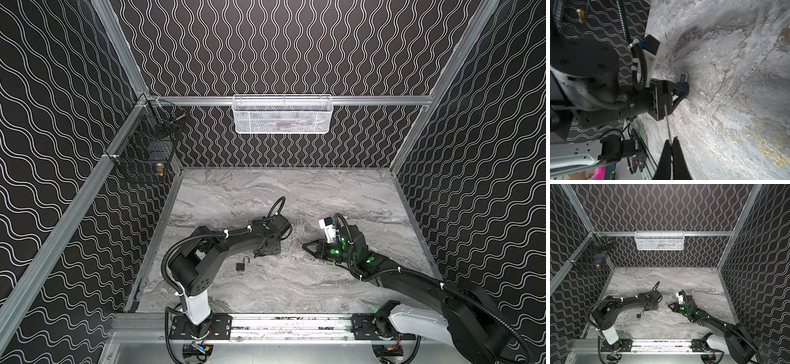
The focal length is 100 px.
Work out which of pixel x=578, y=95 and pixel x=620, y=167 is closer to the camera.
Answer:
pixel x=578, y=95
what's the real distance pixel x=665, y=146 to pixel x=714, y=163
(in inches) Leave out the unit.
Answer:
5.8
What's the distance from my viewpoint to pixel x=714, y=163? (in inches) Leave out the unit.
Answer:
7.0
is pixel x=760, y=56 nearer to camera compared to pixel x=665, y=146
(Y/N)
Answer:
N
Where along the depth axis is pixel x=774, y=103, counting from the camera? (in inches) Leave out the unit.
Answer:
4.9
